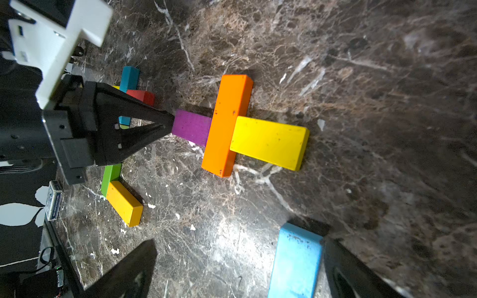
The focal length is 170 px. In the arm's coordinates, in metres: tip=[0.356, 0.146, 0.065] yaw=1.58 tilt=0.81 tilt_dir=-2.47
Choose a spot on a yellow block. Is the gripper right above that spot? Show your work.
Yellow block: at (268, 141)
Where the gripper would land: (272, 226)
Gap right in the picture ≈ 0.005 m, ignoring height (the point only appears left of the landing spot because of the viewpoint)
Gap up in the picture ≈ 0.063 m
Picture right, in the arm's axes = (cos(yaw), sin(yaw)) = (cos(1.58), sin(1.58)) = (-0.009, 1.000)
Picture up, in the arm's axes = (-sin(yaw), cos(yaw)) = (-1.000, -0.009)
Move = gap right × picture right + gap up × picture up = 0.005 × (-0.009, 1.000) + 0.063 × (-1.000, -0.009) = (-0.063, 0.004) m
New position = tip + move = (0.356, 0.146) + (-0.063, 0.004) = (0.293, 0.150) m
Length of the move = √((-0.063)² + 0.004²) = 0.063 m
Lined up (within 0.02 m)? 0.063 ≥ 0.02, so no
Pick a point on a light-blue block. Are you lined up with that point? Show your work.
Light-blue block: at (297, 260)
Where the gripper would land: (272, 226)
Gap right in the picture ≈ 0.023 m
Gap up in the picture ≈ -0.014 m
Picture right, in the arm's axes = (cos(yaw), sin(yaw)) = (cos(1.58), sin(1.58)) = (-0.009, 1.000)
Picture up, in the arm's axes = (-sin(yaw), cos(yaw)) = (-1.000, -0.009)
Move = gap right × picture right + gap up × picture up = 0.023 × (-0.009, 1.000) + (-0.014) × (-1.000, -0.009) = (0.014, 0.023) m
New position = tip + move = (0.356, 0.146) + (0.014, 0.023) = (0.370, 0.169) m
Length of the move = √(0.014² + 0.023²) = 0.027 m
Lined up (within 0.02 m)? 0.027 ≥ 0.02, so no
